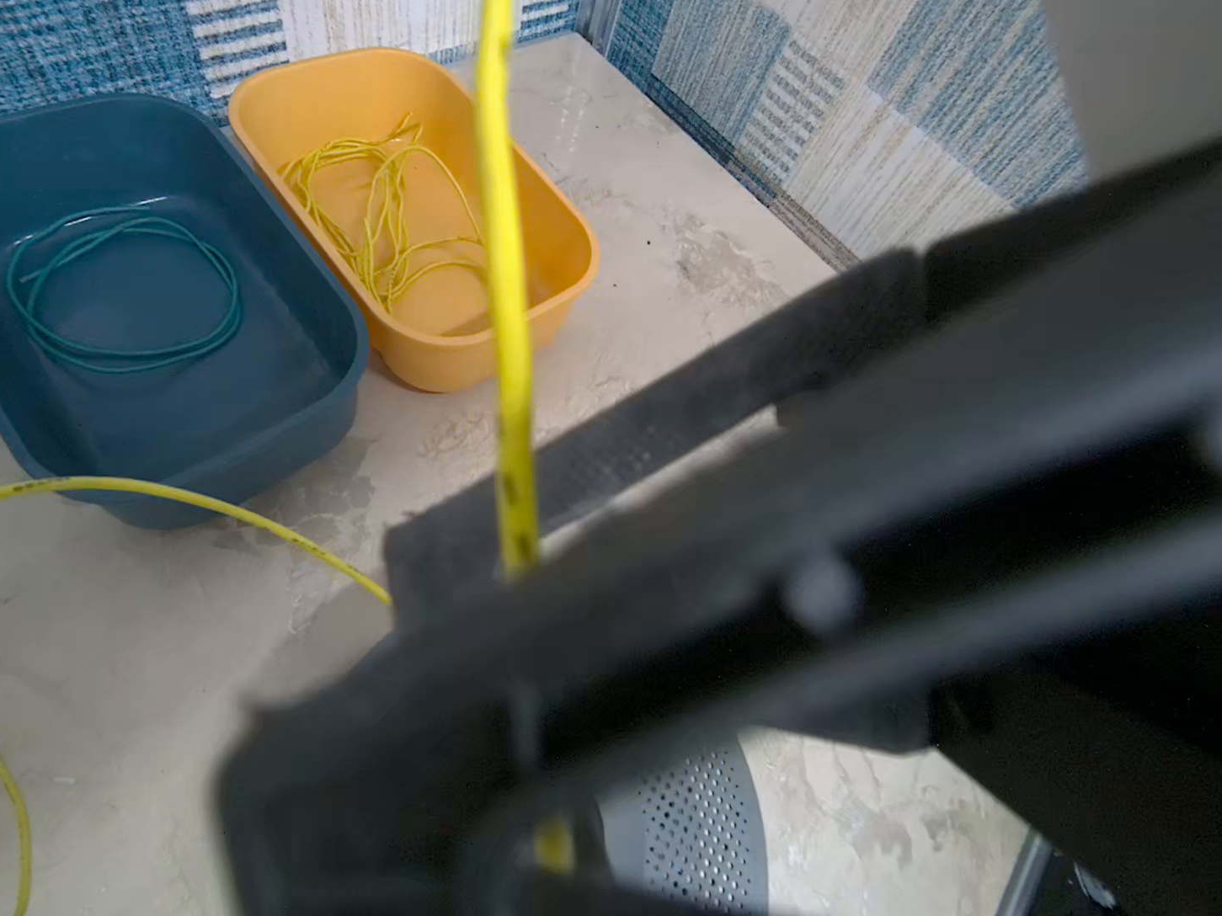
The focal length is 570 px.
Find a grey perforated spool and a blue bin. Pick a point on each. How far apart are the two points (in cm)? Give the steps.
Grey perforated spool: at (685, 847), depth: about 23.7 cm
Blue bin: at (226, 423), depth: about 33.8 cm
Offset in the image plane: about 30.7 cm
Depth offset = 33.8 - 23.7 = 10.1 cm
Total distance = sqrt(offset in the image plane^2 + depth offset^2) = sqrt(30.7^2 + 10.1^2) = 32.3 cm
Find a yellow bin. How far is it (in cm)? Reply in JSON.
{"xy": [304, 103], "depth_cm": 40.5}
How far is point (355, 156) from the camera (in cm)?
44.8
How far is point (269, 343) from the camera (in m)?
0.366
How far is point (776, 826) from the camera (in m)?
0.314
